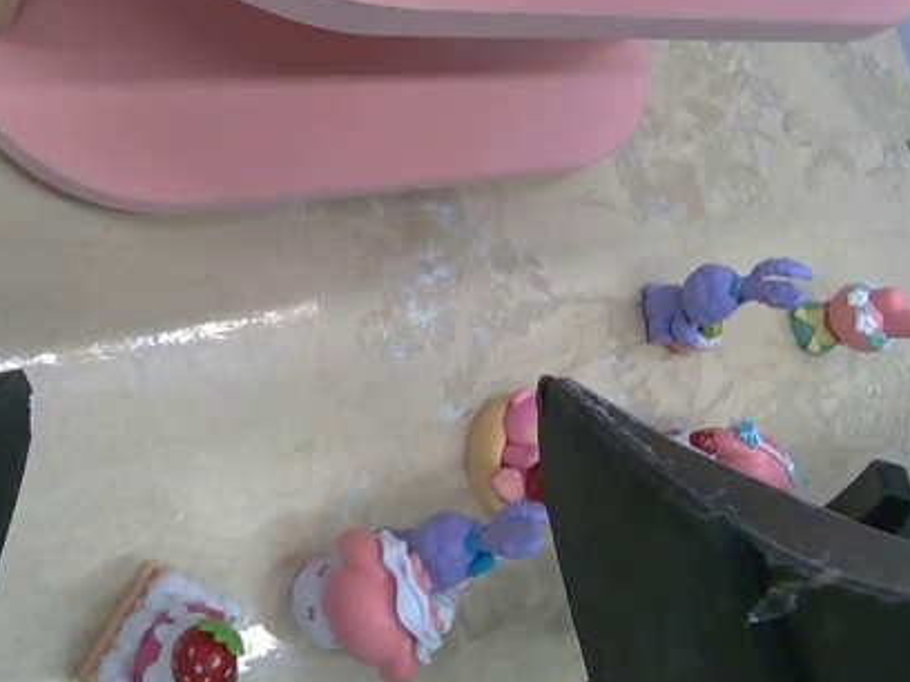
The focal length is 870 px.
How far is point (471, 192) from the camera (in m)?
0.465
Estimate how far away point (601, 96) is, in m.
0.489
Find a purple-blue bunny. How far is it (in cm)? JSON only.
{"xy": [685, 315], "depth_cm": 48.1}
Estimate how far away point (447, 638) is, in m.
0.389
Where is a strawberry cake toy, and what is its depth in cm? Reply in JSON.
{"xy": [166, 656], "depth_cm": 28.0}
